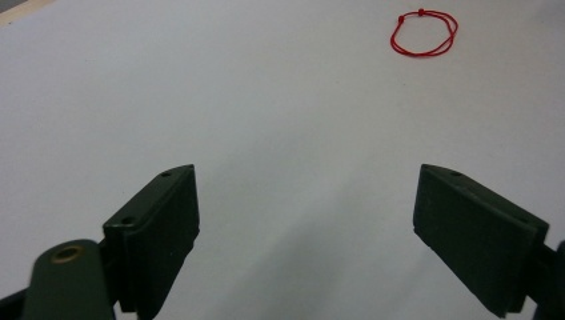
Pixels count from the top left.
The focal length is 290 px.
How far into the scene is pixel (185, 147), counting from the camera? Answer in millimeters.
Approximately 184 mm.

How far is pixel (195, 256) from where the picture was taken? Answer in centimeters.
Roughly 14.4 cm from the viewpoint.

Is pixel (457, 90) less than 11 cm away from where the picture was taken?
No

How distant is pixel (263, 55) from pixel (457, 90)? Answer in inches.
About 5.6 in.

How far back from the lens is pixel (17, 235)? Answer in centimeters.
Around 16.0 cm.

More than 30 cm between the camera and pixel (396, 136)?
No

